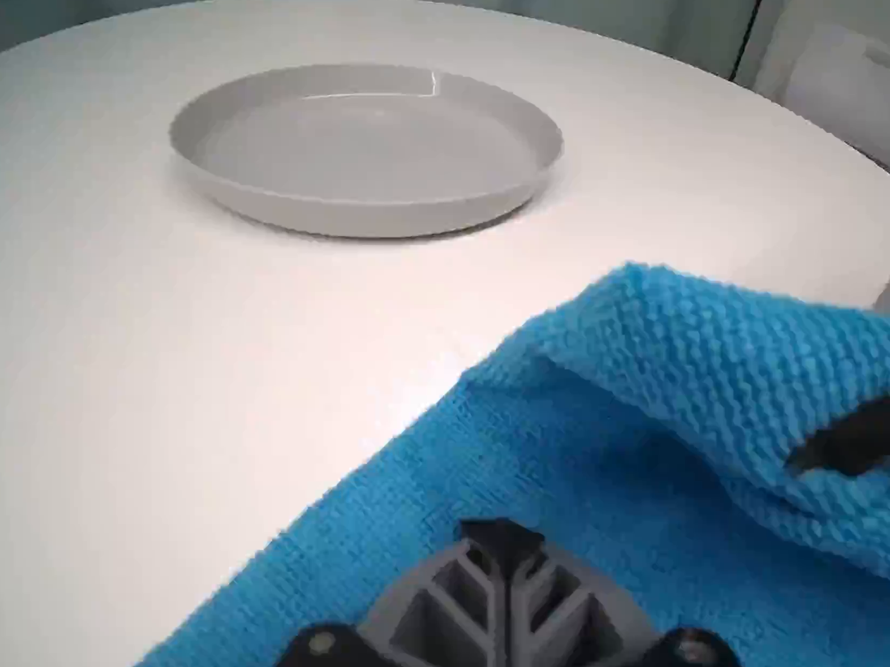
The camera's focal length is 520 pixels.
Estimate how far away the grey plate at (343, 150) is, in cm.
24.1
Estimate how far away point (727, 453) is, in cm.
7.3
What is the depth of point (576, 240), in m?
0.226
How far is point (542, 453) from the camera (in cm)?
12.9
